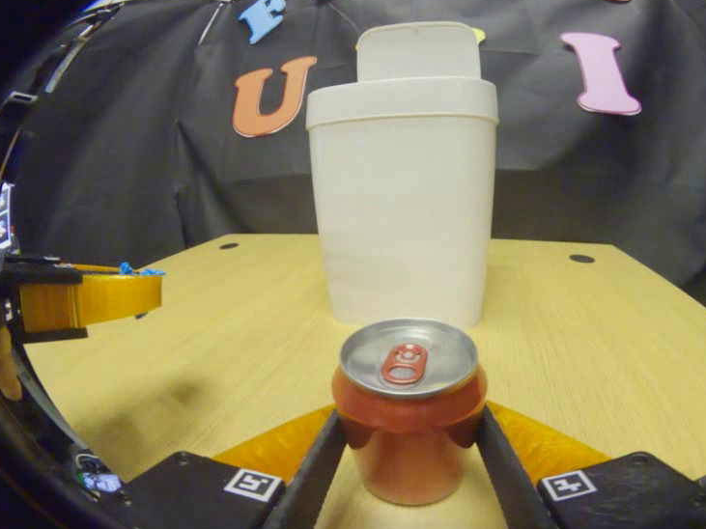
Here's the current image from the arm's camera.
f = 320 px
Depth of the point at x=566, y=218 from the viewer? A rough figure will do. around 60 centimeters
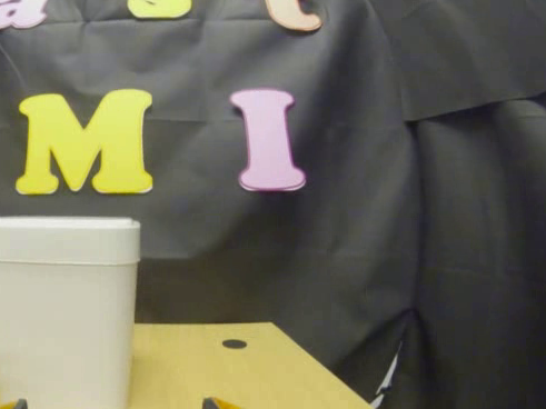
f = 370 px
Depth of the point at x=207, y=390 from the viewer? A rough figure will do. around 50 centimeters
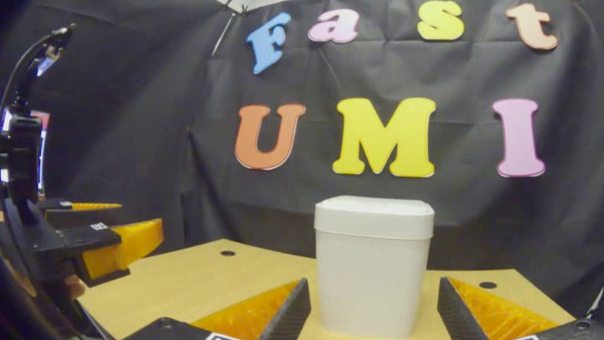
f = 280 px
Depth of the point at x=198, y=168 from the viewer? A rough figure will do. around 119 centimeters
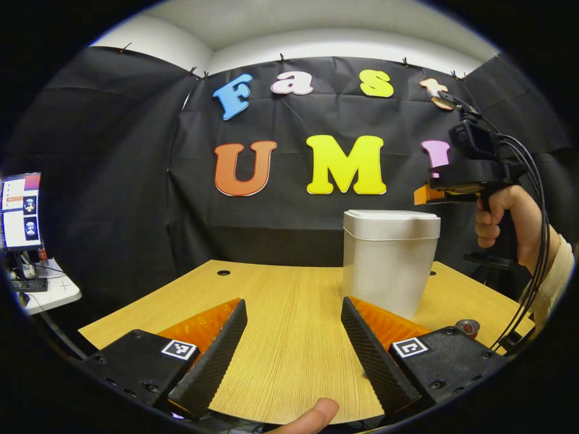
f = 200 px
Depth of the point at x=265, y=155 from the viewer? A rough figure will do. around 87 centimeters
